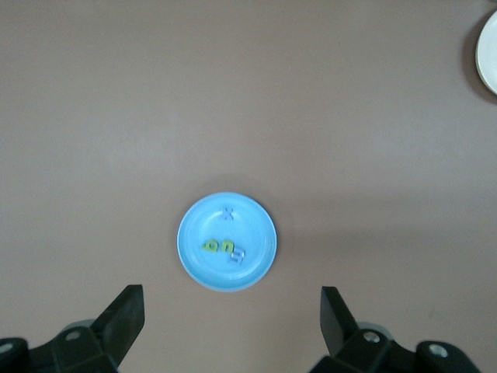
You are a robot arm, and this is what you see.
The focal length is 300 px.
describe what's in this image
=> Two black gripper fingers reach in over a plain beige surface with a round blue plate holding small green and blue letter-shaped pieces, and part of a round white object shows at the upper right edge.
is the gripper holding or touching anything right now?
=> No, the gripper is open and isn't holding or touching any object.
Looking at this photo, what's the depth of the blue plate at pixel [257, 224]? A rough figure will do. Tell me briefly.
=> Along the camera's viewing axis, the blue plate at pixel [257, 224] is 62 centimeters out.
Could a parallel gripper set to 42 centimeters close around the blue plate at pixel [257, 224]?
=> Yes.
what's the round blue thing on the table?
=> It's a shallow blue plate or dish with a few small letter-shaped pieces on it.
